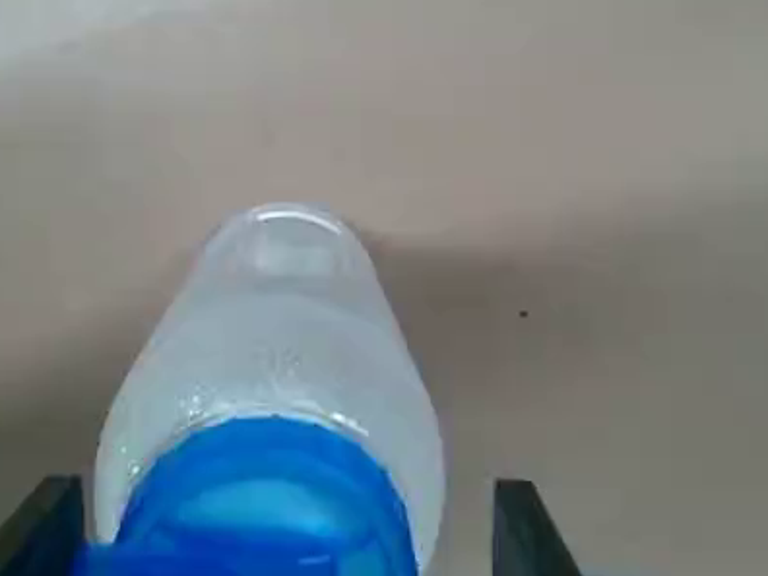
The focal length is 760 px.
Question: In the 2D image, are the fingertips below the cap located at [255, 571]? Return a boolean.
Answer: false

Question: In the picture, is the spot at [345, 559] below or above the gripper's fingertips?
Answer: below

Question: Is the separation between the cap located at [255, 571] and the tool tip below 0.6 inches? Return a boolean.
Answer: false

